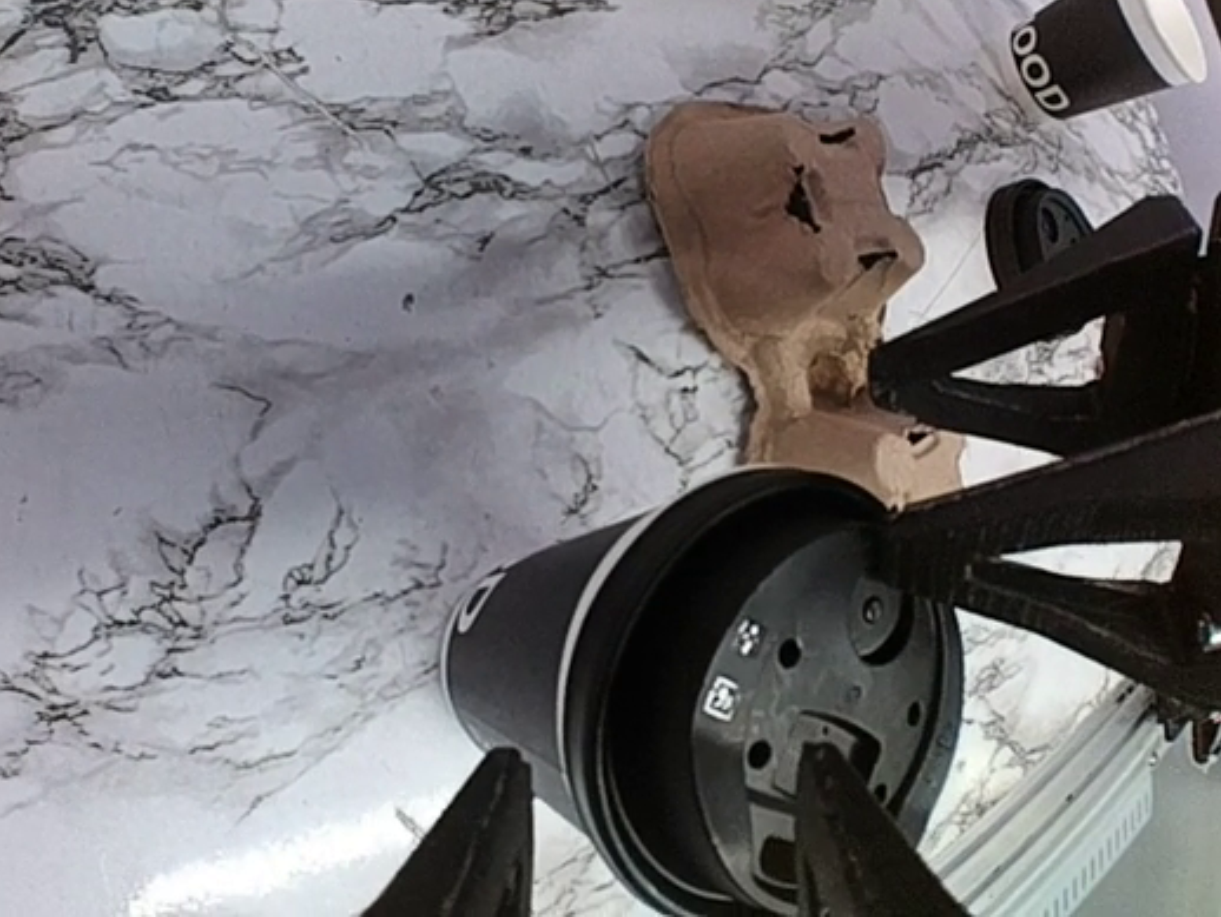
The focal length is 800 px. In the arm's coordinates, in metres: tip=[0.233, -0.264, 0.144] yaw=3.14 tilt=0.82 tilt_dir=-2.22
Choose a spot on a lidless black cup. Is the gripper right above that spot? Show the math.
Lidless black cup: pixel (665, 656)
Spot straight below the gripper: (581, 740)
Gap right in the picture ≈ 0.011 m
Gap up in the picture ≈ 0.014 m
Picture right, in the arm's axes = (cos(yaw), sin(yaw)) = (cos(3.14), sin(3.14)) = (-1.000, 0.002)
Picture up, in the arm's axes = (-sin(yaw), cos(yaw)) = (-0.002, -1.000)
Move = gap right × picture right + gap up × picture up = 0.011 × (-1.000, 0.002) + 0.014 × (-0.002, -1.000) = (-0.011, -0.014) m
Target = tip + move = (0.233, -0.264) + (-0.011, -0.014) = (0.222, -0.278) m
Length of the move = √((-0.011)² + (-0.014)²) = 0.018 m
Lined up (within 0.02 m)? 0.018 < 0.02, so yes
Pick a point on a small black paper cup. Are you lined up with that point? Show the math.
Small black paper cup: pixel (1116, 43)
Spot straight below the gripper: (581, 740)
Gap right in the picture ≈ 0.332 m
Gap up in the picture ≈ 0.271 m
Picture right, in the arm's axes = (cos(yaw), sin(yaw)) = (cos(3.14), sin(3.14)) = (-1.000, 0.002)
Picture up, in the arm's axes = (-sin(yaw), cos(yaw)) = (-0.002, -1.000)
Move = gap right × picture right + gap up × picture up = 0.332 × (-1.000, 0.002) + 0.271 × (-0.002, -1.000) = (-0.333, -0.270) m
Target = tip + move = (0.233, -0.264) + (-0.333, -0.270) = (-0.100, -0.534) m
Length of the move = √((-0.333)² + (-0.270)²) = 0.429 m
Lined up (within 0.02 m)? 0.429 ≥ 0.02, so no
